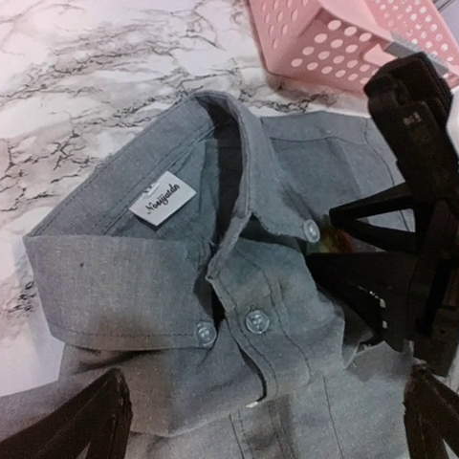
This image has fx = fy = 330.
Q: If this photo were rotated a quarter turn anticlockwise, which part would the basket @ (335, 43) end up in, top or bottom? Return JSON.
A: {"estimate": "top"}
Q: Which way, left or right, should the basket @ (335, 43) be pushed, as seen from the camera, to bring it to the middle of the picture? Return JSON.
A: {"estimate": "left"}
